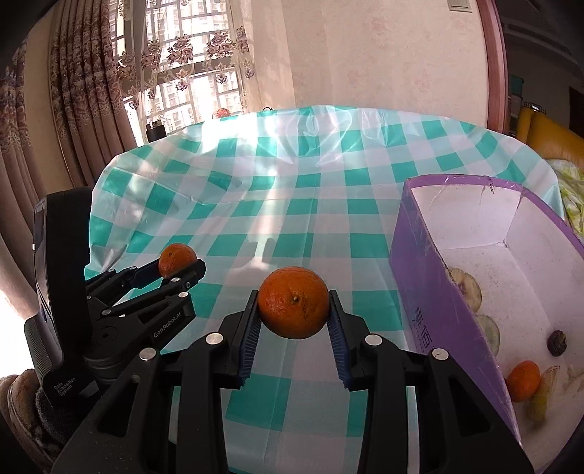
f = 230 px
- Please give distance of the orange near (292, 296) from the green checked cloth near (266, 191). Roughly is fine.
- 42 cm
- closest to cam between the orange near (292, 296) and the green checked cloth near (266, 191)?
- The orange
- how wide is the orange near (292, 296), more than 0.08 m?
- No
